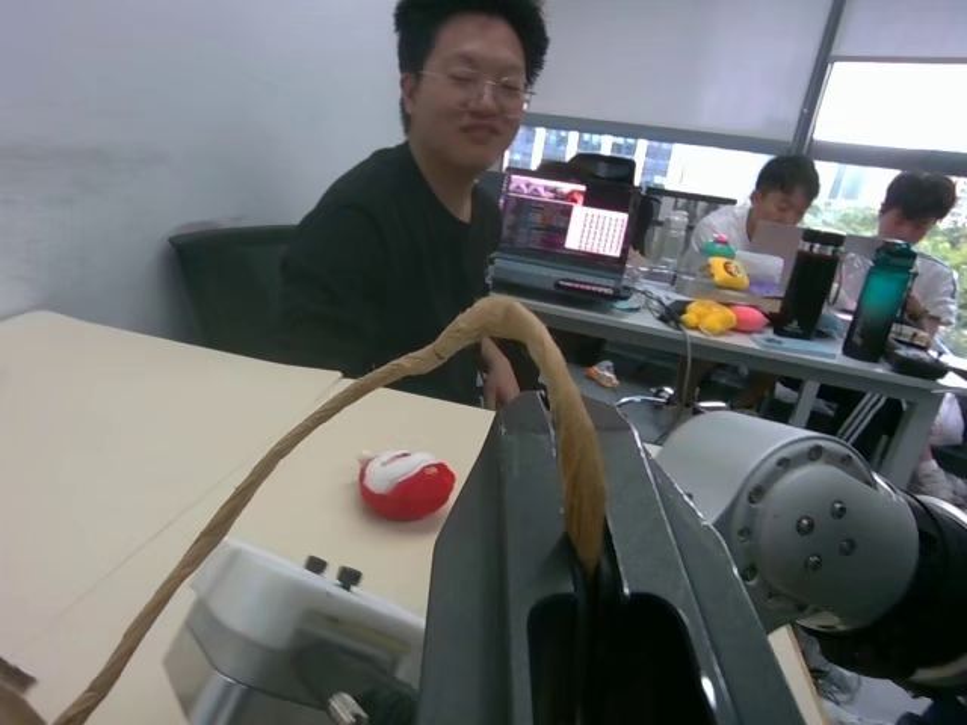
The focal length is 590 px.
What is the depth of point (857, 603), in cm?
19.3
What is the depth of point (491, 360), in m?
0.958
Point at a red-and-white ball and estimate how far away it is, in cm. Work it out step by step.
Pixel: (404, 487)
Endpoints: (406, 452), (406, 520)
Apparent size = 520 − 452 = 68 px
True size ≈ 5.4 cm
Distance = focal length × true size ÷ apparent size = 590 × 5.4 ÷ 68 = 46.9 cm
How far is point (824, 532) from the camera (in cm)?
18.5
